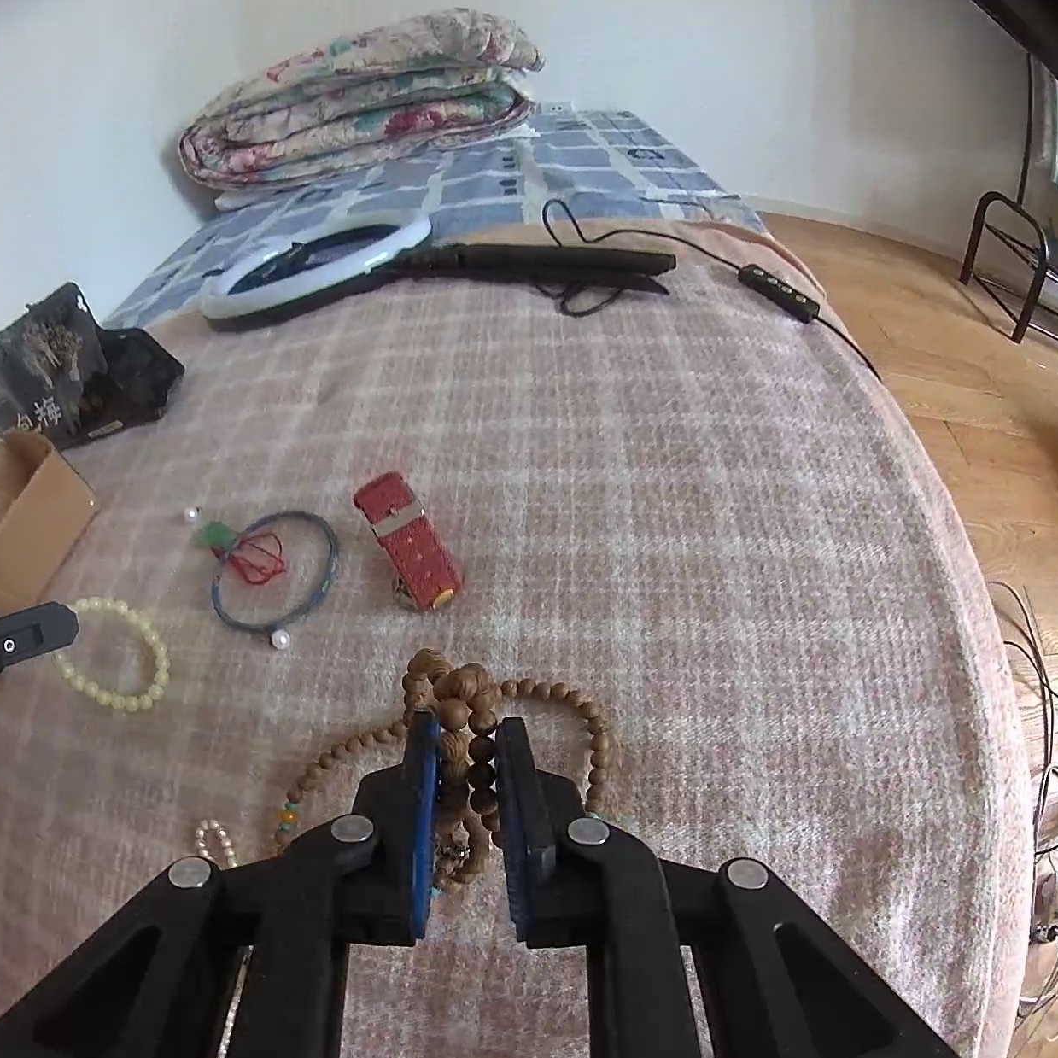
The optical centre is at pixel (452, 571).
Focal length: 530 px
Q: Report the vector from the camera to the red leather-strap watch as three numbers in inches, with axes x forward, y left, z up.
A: [7.4, 1.0, 1.2]
